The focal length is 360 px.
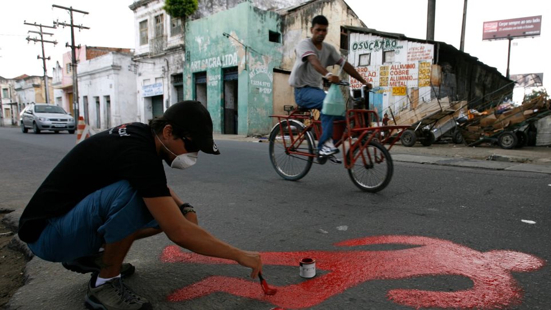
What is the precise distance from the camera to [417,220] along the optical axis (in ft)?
9.96

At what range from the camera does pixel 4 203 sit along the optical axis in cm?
401

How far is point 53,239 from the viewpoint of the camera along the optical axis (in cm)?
172

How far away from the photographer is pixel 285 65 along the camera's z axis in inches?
827

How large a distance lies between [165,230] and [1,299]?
1.19 metres

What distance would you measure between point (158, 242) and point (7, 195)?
3030 mm

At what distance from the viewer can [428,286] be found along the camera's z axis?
190 cm

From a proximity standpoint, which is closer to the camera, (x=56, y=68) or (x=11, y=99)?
(x=56, y=68)

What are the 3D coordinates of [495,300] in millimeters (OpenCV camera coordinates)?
(1073, 710, 1744)

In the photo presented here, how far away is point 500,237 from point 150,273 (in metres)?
2.44

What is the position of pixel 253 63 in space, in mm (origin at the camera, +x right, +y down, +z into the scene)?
(-1196, -4875, 19141)

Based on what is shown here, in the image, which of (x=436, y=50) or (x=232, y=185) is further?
(x=436, y=50)

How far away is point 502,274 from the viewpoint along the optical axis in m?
2.02

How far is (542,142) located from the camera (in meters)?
10.9

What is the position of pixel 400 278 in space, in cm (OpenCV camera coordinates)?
(70, 69, 201)

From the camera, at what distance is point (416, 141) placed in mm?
11055

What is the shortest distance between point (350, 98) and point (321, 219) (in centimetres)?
192

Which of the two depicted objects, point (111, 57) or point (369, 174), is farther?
point (111, 57)

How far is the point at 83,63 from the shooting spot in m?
32.6

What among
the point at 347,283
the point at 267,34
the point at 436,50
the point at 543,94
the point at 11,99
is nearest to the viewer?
the point at 347,283

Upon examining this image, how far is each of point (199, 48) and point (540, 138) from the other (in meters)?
17.4

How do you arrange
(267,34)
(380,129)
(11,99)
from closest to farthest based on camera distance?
(380,129) → (267,34) → (11,99)

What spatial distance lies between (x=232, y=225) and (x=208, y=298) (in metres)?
1.17
